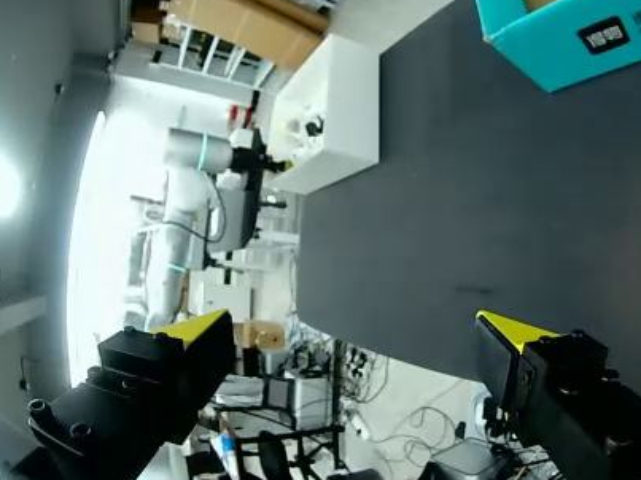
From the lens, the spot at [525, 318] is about 38cm away.
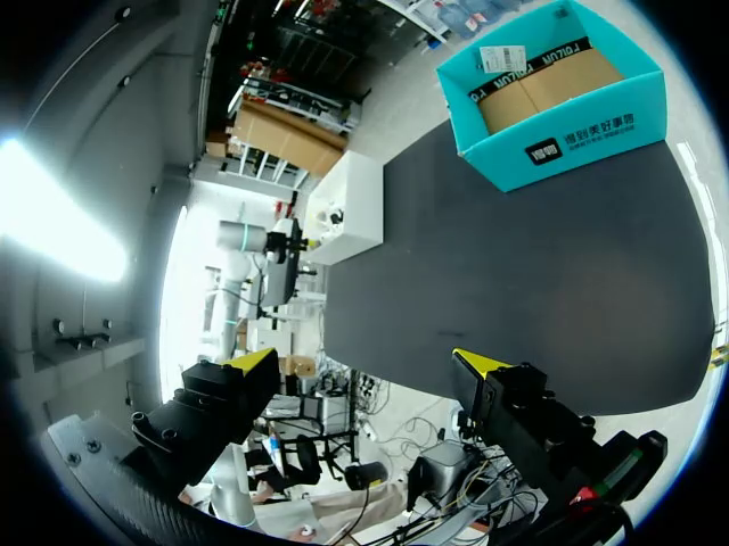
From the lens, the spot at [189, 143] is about 344cm away.
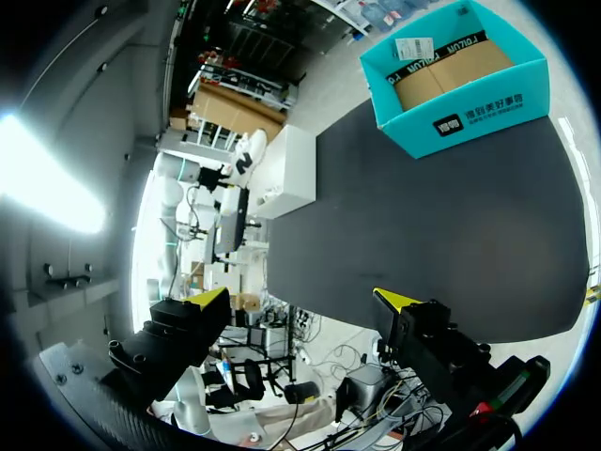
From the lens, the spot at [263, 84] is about 294cm away.
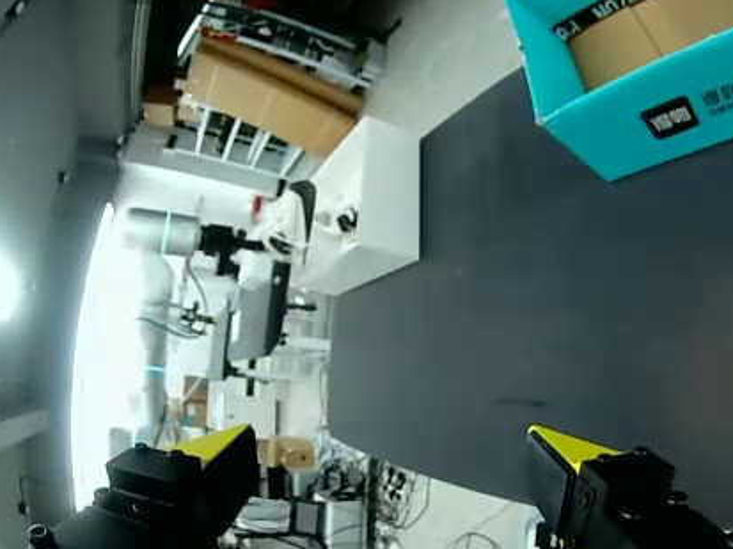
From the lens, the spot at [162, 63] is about 409cm away.
